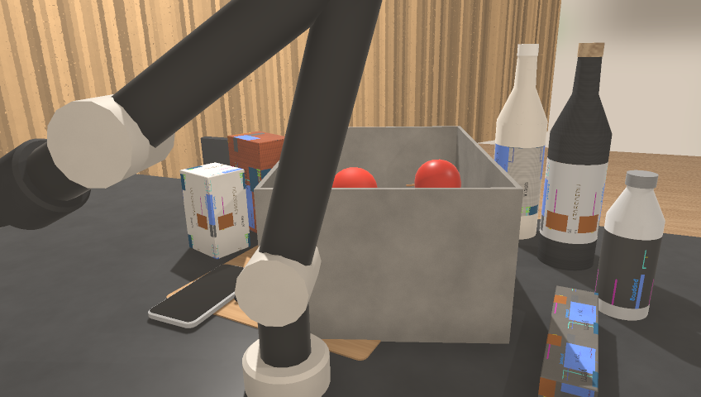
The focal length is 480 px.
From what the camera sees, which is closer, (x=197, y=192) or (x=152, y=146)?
(x=152, y=146)

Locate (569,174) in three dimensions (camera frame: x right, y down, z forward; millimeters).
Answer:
(288, -31, 637)

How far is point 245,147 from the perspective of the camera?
79.3 centimetres

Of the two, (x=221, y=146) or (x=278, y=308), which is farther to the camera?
(x=221, y=146)

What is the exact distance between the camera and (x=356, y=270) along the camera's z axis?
49.4 cm

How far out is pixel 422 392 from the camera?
1.447ft

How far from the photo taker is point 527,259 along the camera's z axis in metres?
0.709

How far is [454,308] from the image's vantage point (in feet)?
1.645

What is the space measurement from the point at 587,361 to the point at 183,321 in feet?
1.359

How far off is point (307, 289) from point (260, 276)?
1.54 inches

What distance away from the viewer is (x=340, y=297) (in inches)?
19.88

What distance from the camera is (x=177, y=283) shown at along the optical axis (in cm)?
65.6

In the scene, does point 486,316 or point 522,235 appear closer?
point 486,316

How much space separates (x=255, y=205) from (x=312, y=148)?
142 millimetres

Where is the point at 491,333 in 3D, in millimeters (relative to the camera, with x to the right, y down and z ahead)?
(148, 142, 508)

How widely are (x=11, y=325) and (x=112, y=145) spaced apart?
379 mm

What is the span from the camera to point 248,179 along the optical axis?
0.808 meters
